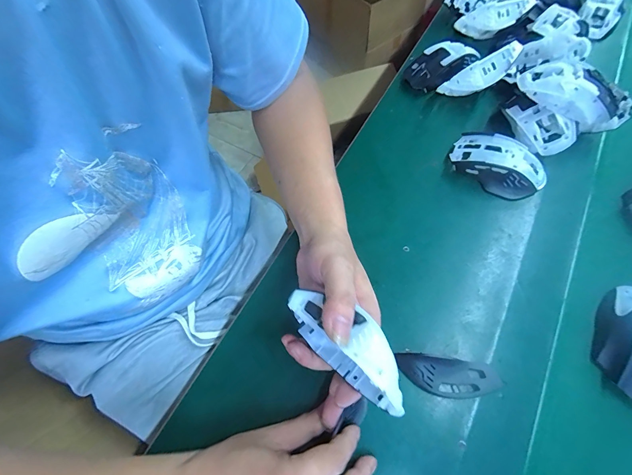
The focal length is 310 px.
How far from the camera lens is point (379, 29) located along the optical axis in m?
1.411

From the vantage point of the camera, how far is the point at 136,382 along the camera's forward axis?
367mm

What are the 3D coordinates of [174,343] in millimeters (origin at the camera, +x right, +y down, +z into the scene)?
(-173, 129, 380)

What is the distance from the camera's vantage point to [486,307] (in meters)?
0.332

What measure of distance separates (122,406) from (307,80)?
1.419 feet

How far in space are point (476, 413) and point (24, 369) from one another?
0.565m

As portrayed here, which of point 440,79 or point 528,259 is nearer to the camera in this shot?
point 528,259

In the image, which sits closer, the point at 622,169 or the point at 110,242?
the point at 110,242

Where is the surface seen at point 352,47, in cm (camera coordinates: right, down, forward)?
(14.4, -75.9, 124.3)

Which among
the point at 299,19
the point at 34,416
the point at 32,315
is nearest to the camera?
the point at 32,315

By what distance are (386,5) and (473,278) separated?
153.5 centimetres

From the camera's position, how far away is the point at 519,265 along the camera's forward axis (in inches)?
13.67

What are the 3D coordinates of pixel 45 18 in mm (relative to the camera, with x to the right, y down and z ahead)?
(-150, -121, 172)

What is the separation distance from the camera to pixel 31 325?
29.5 centimetres

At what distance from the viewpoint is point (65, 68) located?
0.616 ft

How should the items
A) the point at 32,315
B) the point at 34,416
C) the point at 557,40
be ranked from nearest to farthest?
the point at 32,315, the point at 34,416, the point at 557,40

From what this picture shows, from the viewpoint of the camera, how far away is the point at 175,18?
22.2 centimetres

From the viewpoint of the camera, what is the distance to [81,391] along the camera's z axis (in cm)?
38.7

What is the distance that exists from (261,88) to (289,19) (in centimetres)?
7.4

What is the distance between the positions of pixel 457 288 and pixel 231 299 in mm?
288

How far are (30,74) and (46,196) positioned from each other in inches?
3.20

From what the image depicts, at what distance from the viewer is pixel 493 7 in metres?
0.470

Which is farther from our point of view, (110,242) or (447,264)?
(447,264)
